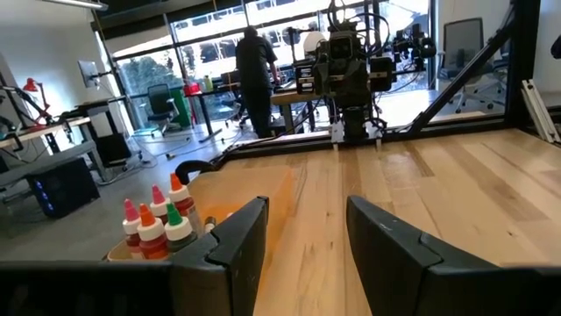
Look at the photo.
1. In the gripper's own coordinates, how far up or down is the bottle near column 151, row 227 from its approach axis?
12.0cm down
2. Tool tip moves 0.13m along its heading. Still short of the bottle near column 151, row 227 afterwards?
yes
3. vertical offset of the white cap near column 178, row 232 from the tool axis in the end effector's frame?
12.1cm down
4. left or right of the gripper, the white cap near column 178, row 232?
left
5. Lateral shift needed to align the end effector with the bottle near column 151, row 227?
15.5cm left
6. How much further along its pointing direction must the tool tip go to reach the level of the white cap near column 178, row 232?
approximately 16.4cm
